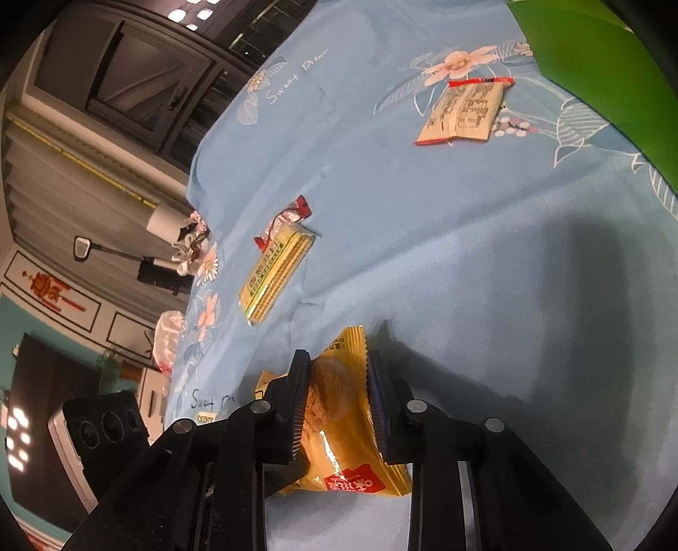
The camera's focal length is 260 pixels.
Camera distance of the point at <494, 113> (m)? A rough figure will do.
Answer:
0.13 m
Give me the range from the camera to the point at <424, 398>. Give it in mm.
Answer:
105 mm
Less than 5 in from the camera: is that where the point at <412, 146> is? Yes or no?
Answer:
No
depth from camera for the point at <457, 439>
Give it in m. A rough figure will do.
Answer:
0.06 m
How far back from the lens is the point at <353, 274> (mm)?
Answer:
180 mm
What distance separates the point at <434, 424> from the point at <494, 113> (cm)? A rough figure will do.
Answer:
20 cm
